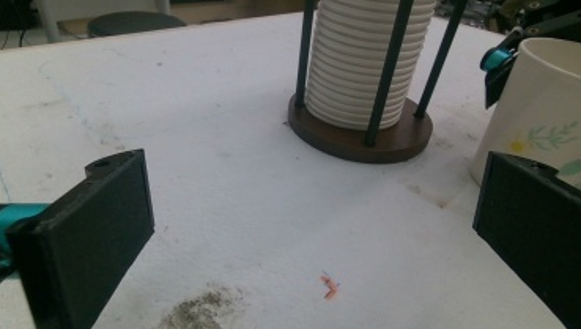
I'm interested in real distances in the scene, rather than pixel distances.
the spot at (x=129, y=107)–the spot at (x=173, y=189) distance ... 0.103 m
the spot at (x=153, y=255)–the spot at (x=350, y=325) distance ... 0.088 m
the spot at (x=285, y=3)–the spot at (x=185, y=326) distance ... 2.549 m
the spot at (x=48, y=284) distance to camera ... 0.058 m
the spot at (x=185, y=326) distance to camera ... 0.127 m
